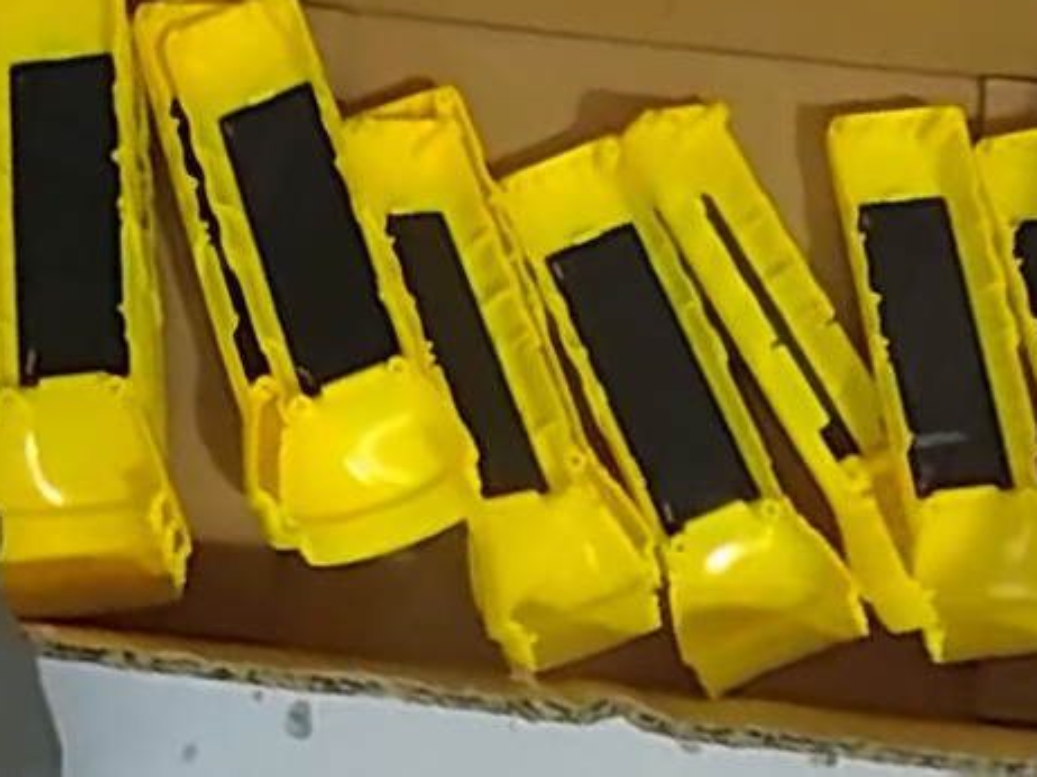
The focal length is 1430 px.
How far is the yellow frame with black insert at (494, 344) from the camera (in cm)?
40.9
